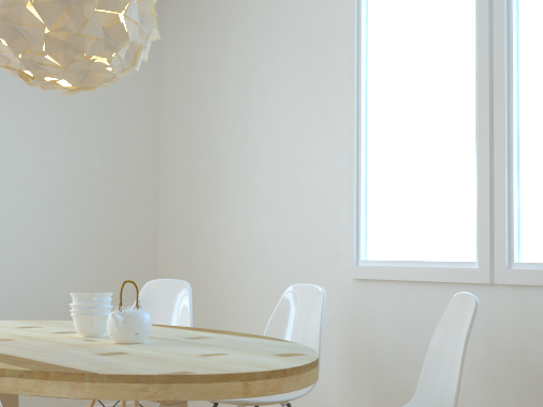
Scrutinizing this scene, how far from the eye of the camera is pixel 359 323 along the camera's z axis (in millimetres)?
4688

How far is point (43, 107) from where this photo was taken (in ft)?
19.0

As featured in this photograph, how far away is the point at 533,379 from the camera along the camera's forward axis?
12.6 feet

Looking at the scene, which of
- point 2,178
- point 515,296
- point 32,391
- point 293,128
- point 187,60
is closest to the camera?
point 32,391

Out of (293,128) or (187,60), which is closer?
(293,128)

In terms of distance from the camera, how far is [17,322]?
166 inches

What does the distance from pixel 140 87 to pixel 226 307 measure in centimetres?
159

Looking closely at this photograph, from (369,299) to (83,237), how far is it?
2.09 meters

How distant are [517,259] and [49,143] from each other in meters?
3.08

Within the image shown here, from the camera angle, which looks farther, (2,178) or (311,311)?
(2,178)

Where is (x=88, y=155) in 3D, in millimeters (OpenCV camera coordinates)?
(-1118, -297, 5971)

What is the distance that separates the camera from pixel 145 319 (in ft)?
10.6

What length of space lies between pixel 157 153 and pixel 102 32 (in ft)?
10.1

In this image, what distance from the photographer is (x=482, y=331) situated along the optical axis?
4.05 m

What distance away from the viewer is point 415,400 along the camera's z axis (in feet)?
10.8

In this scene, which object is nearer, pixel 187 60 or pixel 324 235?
pixel 324 235

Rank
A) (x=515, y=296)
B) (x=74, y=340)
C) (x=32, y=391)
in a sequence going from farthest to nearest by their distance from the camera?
(x=515, y=296) > (x=74, y=340) > (x=32, y=391)

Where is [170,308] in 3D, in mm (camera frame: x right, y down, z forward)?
(-471, 494, 4547)

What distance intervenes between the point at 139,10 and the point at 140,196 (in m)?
2.97

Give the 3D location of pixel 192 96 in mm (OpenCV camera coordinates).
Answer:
(-484, -667, 5982)

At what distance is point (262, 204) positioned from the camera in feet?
17.6

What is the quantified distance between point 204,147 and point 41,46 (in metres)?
2.70

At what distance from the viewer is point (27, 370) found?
258 cm
